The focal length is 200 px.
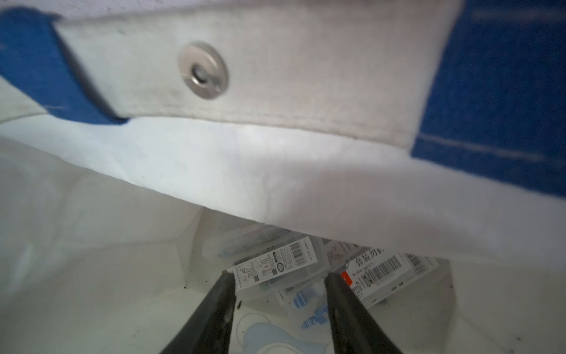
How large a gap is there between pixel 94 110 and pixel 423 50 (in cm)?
11.2

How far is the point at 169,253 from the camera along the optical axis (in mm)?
217

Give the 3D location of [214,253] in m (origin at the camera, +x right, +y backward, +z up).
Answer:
(-0.088, -0.260, -0.098)

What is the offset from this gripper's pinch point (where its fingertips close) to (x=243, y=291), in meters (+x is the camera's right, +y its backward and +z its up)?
(-0.044, -0.139, -0.080)

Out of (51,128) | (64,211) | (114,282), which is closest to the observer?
(51,128)

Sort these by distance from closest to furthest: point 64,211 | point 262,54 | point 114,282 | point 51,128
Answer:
point 262,54, point 51,128, point 64,211, point 114,282

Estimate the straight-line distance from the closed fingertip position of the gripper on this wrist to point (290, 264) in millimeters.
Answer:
140

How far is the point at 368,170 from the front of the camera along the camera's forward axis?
6.2 centimetres

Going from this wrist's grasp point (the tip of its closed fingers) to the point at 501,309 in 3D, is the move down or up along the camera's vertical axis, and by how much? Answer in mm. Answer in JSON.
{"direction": "down", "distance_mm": 22}

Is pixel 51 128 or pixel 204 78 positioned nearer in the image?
pixel 204 78

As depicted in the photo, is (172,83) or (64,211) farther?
(64,211)

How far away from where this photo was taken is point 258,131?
6.9cm

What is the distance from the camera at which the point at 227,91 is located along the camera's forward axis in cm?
6.2

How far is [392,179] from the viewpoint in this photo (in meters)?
0.060

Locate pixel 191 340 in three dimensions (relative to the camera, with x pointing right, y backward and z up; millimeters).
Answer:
(-27, -60, -48)

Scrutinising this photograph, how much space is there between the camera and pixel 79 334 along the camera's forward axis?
134mm

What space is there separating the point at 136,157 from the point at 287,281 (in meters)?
0.189

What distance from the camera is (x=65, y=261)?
13.0 centimetres

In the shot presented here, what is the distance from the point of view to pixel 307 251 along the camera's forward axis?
0.224 metres

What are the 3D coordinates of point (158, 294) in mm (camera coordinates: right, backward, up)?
(-130, -209, -119)

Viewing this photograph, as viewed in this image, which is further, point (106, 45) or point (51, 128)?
point (51, 128)

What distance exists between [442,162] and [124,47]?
97 millimetres

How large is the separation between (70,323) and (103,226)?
0.197ft

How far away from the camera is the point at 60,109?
0.277 feet

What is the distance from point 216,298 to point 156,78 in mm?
78

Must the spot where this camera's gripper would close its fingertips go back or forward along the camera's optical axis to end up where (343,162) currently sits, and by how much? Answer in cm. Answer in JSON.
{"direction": "back", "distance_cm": 3.1}
